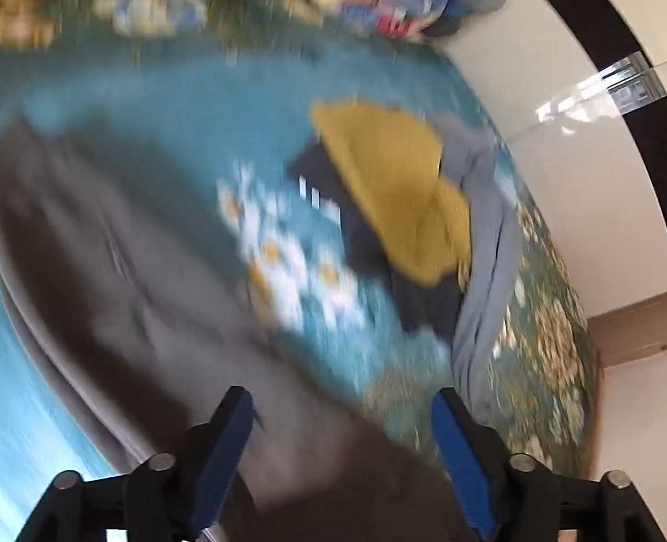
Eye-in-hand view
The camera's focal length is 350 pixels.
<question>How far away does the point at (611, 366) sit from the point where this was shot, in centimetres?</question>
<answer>223.3 centimetres</answer>
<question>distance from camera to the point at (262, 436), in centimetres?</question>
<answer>27.1 centimetres</answer>
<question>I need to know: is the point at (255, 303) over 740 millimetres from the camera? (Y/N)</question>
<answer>N</answer>
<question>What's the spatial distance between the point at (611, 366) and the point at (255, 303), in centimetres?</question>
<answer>318.0 centimetres</answer>
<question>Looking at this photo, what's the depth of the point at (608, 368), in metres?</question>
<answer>2.245 metres</answer>
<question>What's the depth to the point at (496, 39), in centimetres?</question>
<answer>121.6 centimetres</answer>
